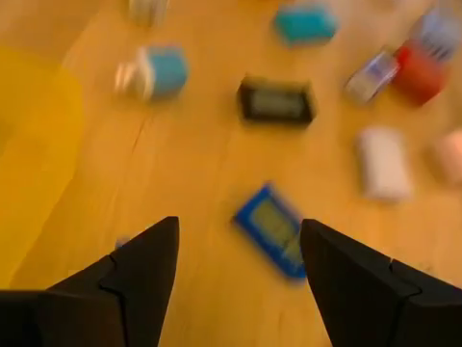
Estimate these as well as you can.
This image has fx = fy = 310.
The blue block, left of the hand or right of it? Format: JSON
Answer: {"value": "right"}
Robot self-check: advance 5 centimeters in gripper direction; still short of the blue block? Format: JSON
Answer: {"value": true}
